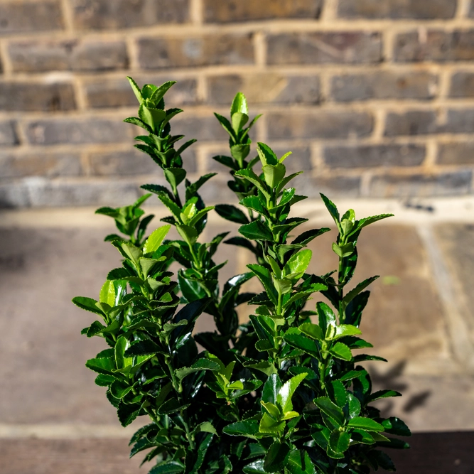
narrower than 2.5 centimeters, the light green young leaf seen at [155, 239]?
Yes
Which is further into the scene, the dark green mature leaf seen at [197, 368] or the brick seen at [195, 50]?
The brick
Longest side of the light green young leaf seen at [155, 239] — how long? A rough figure will do.
About 3 centimeters
The brick seen at [195, 50] — real length? A rough figure will do.
About 20 centimeters
